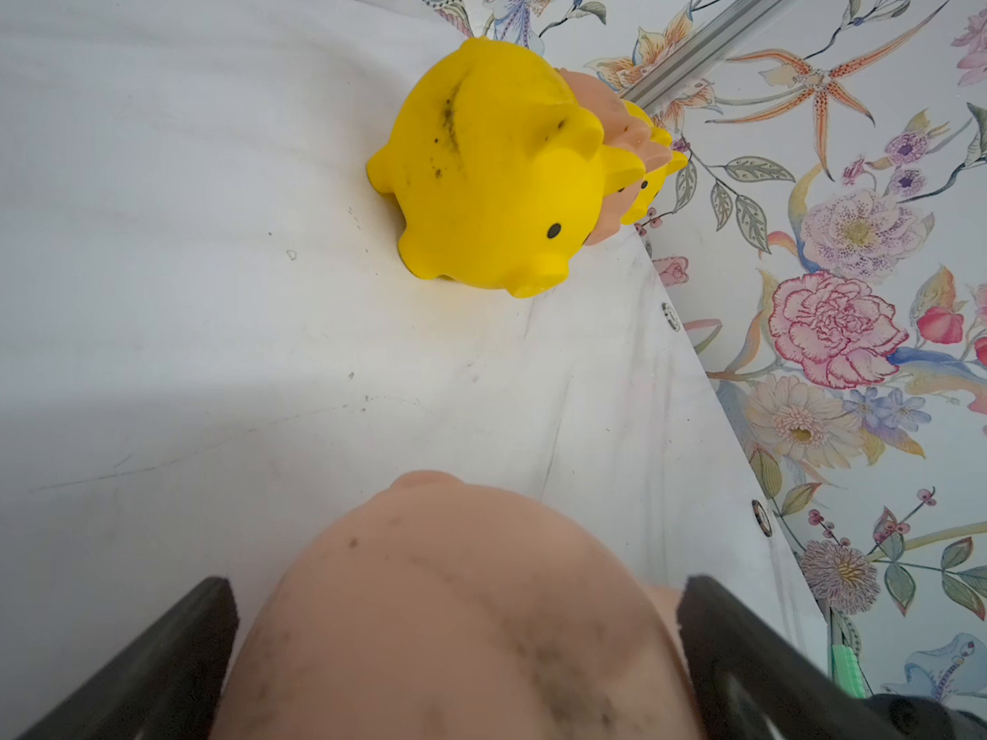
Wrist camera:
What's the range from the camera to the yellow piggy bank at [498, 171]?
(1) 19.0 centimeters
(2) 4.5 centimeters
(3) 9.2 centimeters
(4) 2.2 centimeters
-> (1)
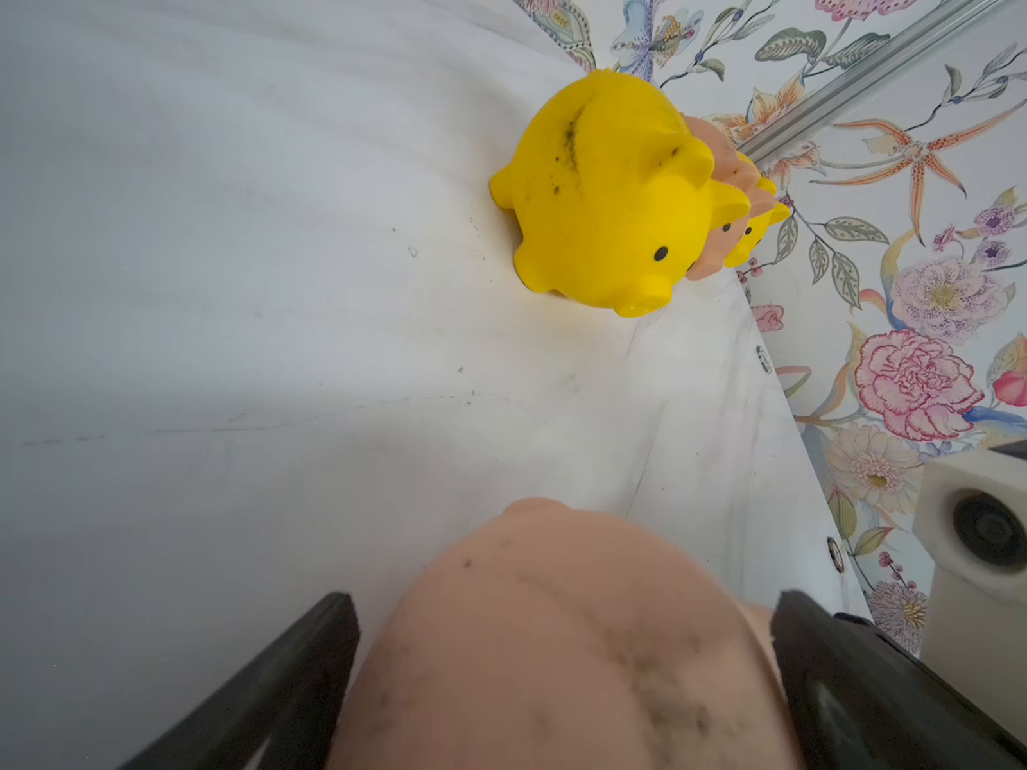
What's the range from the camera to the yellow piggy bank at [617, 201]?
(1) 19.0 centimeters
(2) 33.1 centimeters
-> (1)
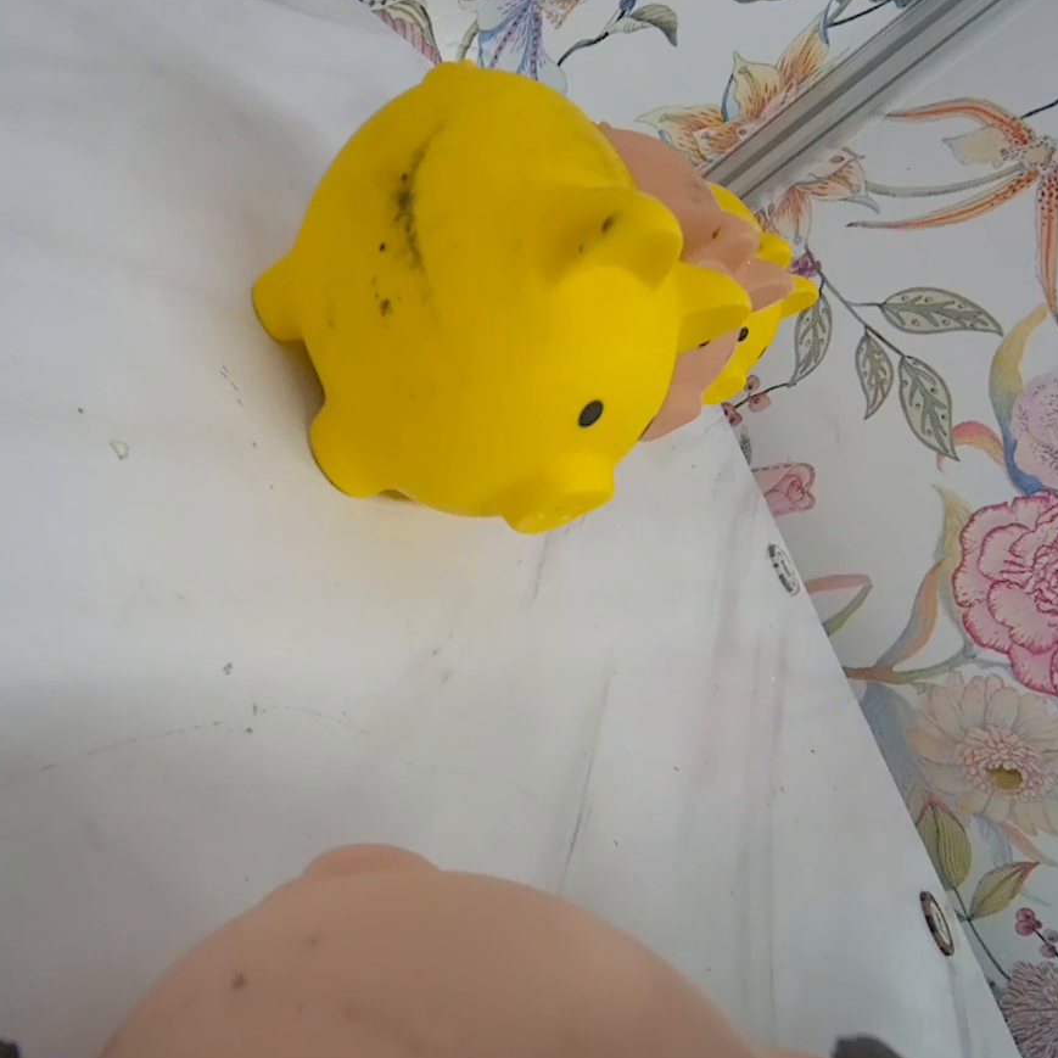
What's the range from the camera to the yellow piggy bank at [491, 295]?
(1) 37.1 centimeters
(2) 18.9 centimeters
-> (2)
